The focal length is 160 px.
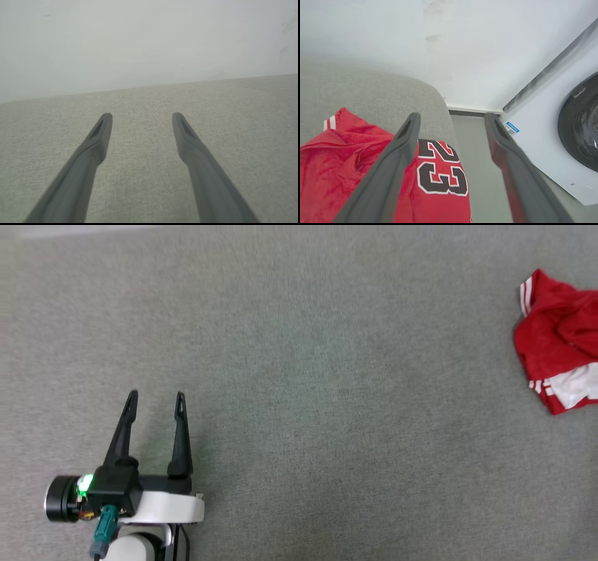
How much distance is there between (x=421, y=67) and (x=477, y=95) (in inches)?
11.47

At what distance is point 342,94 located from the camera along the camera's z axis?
264 millimetres

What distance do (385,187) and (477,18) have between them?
1.629 feet

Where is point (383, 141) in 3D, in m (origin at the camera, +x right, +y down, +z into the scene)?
(-0.080, 0.037, 0.199)

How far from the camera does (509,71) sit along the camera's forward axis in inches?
25.01

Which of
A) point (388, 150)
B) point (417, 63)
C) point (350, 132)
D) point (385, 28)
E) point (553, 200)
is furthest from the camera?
point (417, 63)

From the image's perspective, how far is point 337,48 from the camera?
1.459 ft

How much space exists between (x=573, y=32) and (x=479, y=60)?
1.089 ft

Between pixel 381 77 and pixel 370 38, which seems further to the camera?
pixel 370 38

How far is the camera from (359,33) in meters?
0.426

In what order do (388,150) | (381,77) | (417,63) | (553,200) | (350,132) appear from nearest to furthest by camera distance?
(553,200)
(388,150)
(350,132)
(381,77)
(417,63)

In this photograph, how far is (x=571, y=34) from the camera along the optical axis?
54.1cm

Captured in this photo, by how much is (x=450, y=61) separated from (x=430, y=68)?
76 millimetres

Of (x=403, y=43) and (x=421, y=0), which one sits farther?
(x=403, y=43)

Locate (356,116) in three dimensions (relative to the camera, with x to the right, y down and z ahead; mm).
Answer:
(-120, 6, 211)

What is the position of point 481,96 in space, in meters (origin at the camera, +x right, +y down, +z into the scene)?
(0.146, -0.069, 0.726)

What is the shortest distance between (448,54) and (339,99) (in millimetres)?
361

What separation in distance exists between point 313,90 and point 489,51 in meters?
0.487

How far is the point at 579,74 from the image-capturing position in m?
0.525

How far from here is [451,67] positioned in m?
0.568

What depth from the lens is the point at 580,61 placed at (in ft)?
1.650

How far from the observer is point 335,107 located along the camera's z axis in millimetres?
244

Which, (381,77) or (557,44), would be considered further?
(557,44)
